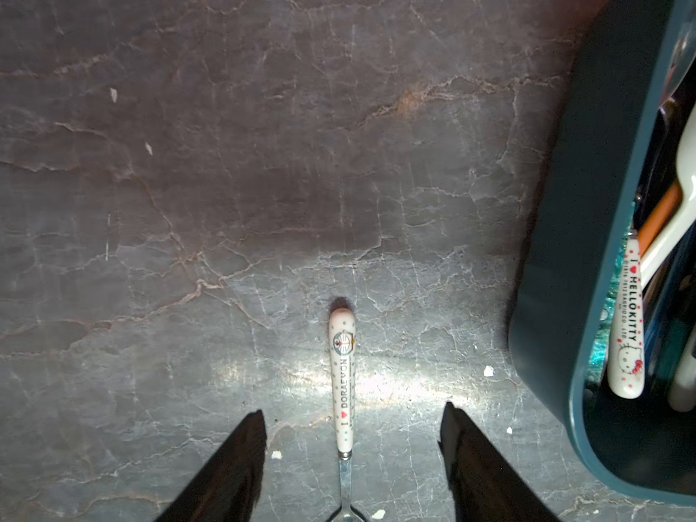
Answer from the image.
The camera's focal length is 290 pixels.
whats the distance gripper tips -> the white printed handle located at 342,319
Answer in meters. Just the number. 0.072
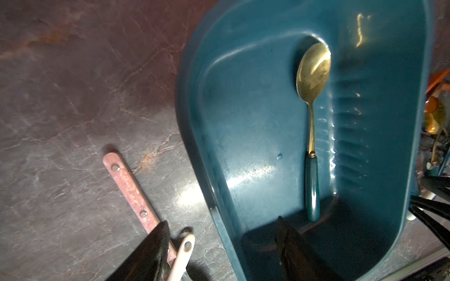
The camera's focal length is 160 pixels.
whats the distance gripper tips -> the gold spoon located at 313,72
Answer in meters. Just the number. 0.143
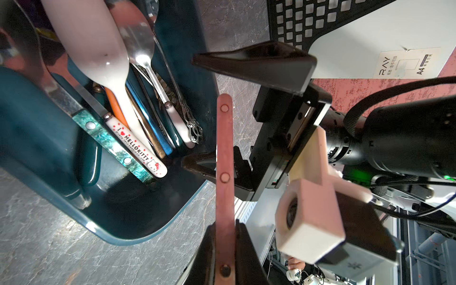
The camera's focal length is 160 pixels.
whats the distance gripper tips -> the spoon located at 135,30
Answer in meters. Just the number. 0.165
